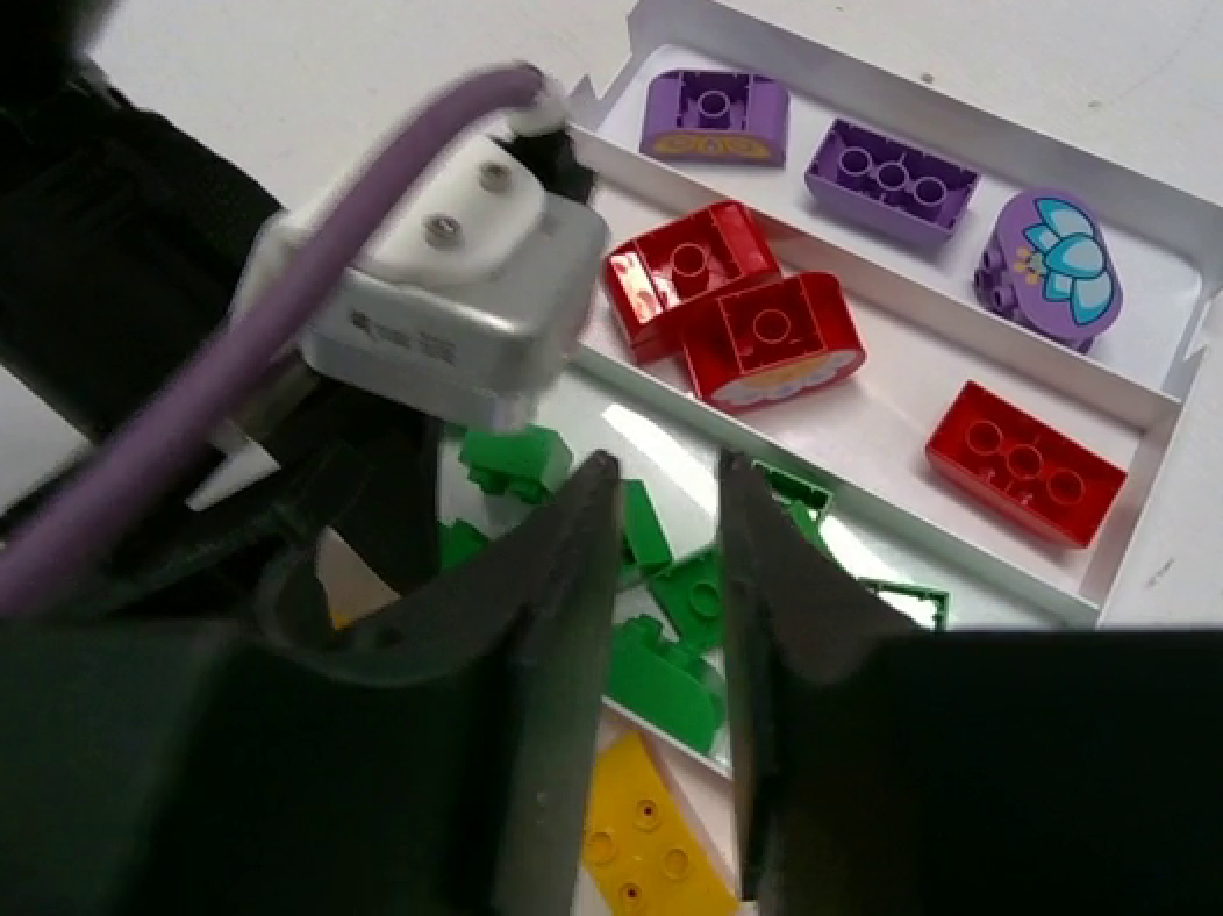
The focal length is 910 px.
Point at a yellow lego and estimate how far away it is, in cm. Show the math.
Pixel: (647, 863)
Endpoints: (591, 874), (682, 821)
Span in pixels = √((682 − 591)² + (874 − 821)²) = 105 px
Physical span ≈ 3.1 cm
Distance = focal length × physical span ÷ span in pixels = 910 × 3.1 ÷ 105 = 26.9 cm
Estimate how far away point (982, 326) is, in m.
0.343
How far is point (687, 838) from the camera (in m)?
0.272
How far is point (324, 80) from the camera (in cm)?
43.0
